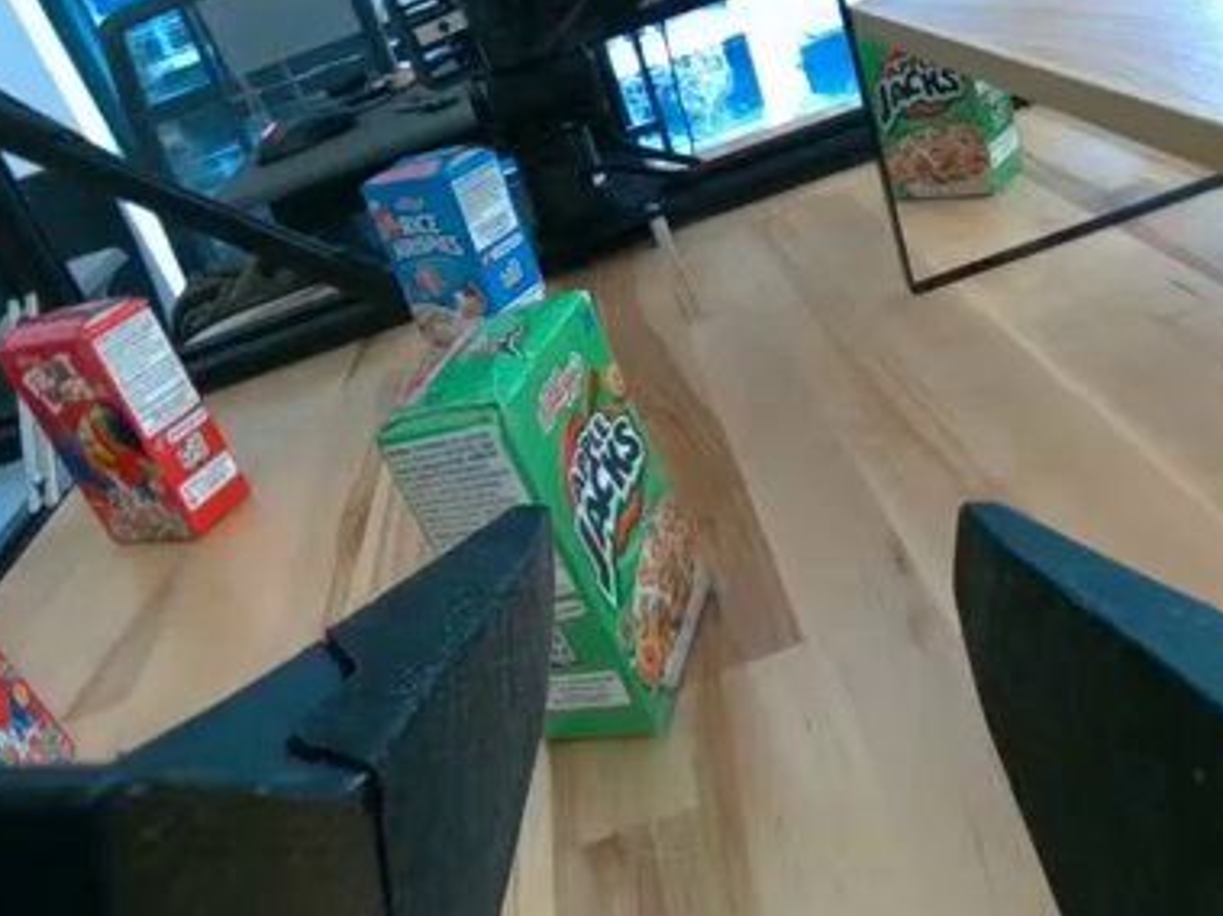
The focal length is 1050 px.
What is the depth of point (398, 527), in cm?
49.0
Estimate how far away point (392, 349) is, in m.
0.712
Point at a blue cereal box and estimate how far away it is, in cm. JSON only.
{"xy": [443, 214], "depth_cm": 57.3}
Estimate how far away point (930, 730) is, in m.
0.290
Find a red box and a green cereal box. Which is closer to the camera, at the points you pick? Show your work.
Red box: pixel (91, 366), depth ≈ 50.4 cm
Green cereal box: pixel (514, 430), depth ≈ 27.1 cm
Compare the depths: 27.1 < 50.4
Closer to the camera: green cereal box
